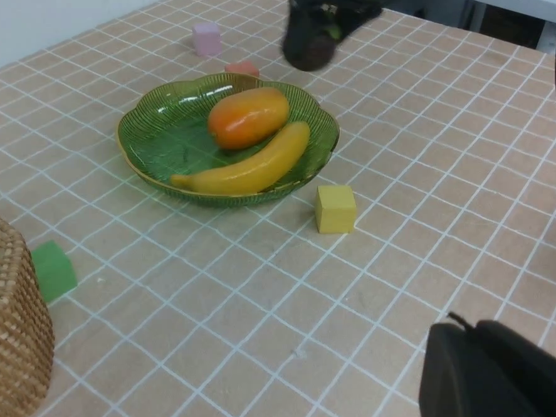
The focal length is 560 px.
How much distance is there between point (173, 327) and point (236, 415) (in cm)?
9.7

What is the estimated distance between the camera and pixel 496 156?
0.69 metres

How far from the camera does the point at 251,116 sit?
0.64 meters

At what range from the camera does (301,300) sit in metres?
0.51

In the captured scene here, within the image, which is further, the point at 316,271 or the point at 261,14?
the point at 261,14

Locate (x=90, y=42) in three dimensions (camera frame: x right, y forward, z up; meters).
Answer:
(-0.292, 0.874, 0.258)

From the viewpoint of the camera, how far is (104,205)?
59.1 centimetres

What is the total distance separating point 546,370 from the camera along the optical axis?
95 mm

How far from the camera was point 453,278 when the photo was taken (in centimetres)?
54.0

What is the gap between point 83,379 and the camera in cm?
43.6

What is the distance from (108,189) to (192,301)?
189 millimetres

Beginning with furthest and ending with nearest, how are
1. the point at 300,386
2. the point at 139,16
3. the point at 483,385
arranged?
the point at 139,16 → the point at 300,386 → the point at 483,385

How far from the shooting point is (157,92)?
0.69 meters

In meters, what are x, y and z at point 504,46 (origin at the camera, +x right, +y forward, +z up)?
(0.350, 0.912, 0.251)

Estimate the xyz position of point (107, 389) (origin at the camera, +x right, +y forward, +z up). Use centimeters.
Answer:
(-13.2, 43.1, -14.0)

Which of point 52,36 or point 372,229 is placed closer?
point 372,229

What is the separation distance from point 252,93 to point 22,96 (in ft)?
1.06

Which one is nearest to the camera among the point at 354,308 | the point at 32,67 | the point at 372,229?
the point at 354,308

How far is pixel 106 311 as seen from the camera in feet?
1.59

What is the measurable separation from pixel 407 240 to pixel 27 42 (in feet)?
2.05

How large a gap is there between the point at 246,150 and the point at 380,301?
25.1 cm

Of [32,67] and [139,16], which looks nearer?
[32,67]

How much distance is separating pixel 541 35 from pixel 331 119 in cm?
72.5
